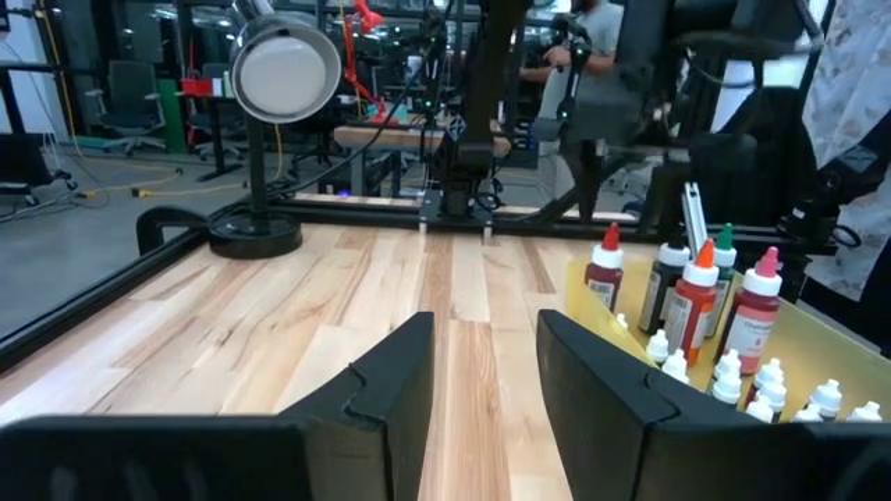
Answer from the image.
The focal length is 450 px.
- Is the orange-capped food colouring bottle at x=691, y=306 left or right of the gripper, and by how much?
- right 21.0 centimeters
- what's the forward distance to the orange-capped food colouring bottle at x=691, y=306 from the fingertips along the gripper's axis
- 27.3 centimeters
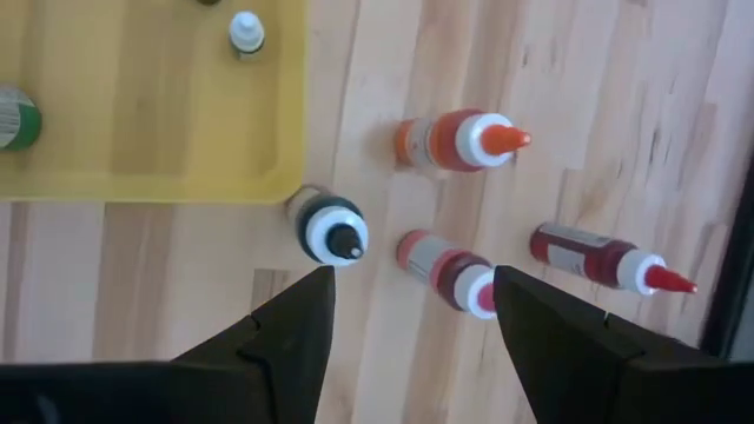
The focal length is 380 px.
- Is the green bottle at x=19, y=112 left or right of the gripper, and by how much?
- left 19.1 centimeters
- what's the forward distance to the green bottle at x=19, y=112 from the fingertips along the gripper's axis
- 10.0 centimeters
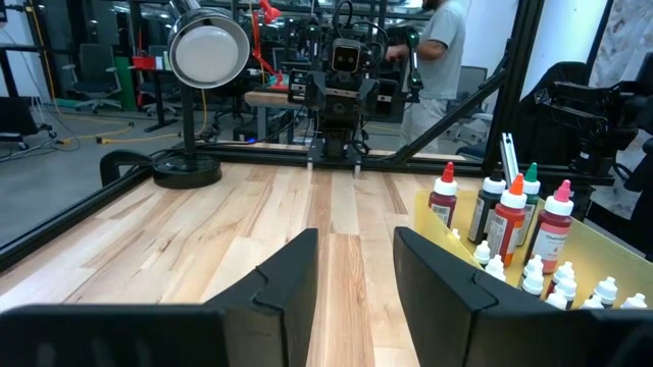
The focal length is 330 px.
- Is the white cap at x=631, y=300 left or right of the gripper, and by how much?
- right 28.1 centimeters
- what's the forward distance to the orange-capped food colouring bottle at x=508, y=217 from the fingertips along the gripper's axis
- 27.4 centimeters
